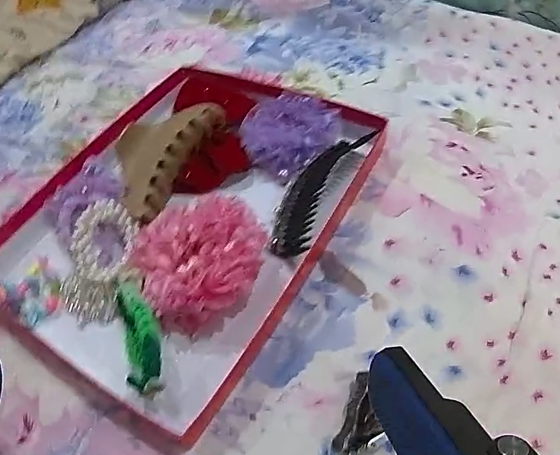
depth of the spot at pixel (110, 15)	59.2 centimeters.
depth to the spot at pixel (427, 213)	34.3 centimeters.
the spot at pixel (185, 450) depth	23.9 centimeters.
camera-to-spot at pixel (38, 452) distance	23.2 centimeters.
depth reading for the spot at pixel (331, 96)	44.0 centimeters.
